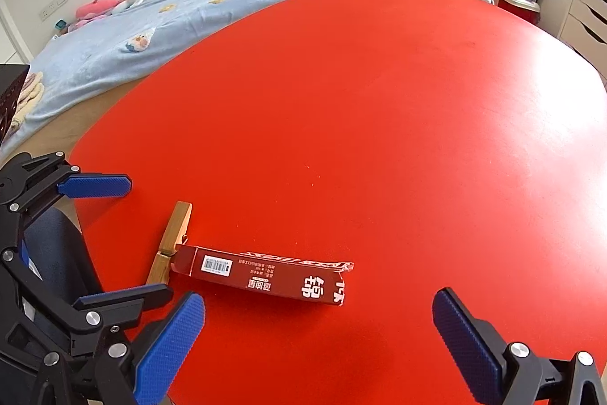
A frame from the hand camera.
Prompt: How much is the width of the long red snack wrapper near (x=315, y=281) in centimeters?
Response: Maybe 1.8 centimeters.

